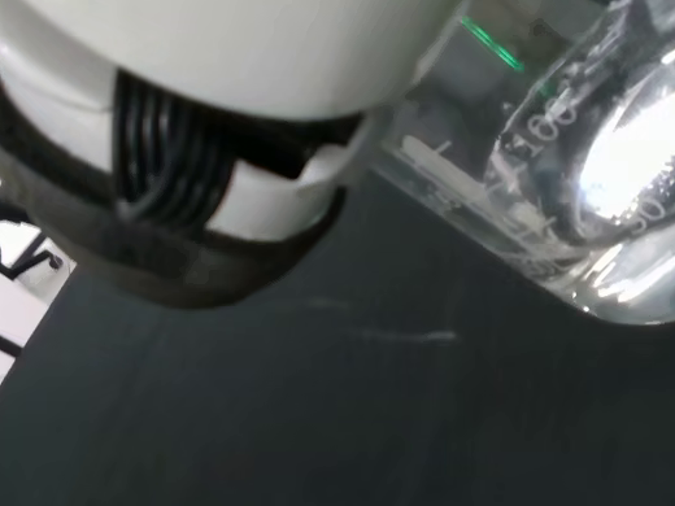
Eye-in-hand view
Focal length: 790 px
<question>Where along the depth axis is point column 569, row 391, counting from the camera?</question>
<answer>26.0cm</answer>
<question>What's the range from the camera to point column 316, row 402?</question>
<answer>35.1cm</answer>
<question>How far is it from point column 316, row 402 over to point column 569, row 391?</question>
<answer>12.7cm</answer>
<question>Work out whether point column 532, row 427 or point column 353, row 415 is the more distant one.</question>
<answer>point column 353, row 415</answer>
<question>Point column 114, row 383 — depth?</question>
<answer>51.6cm</answer>
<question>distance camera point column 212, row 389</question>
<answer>42.3cm</answer>
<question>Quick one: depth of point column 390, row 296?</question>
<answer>36.6cm</answer>
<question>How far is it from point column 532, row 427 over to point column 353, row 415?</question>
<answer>8.9cm</answer>
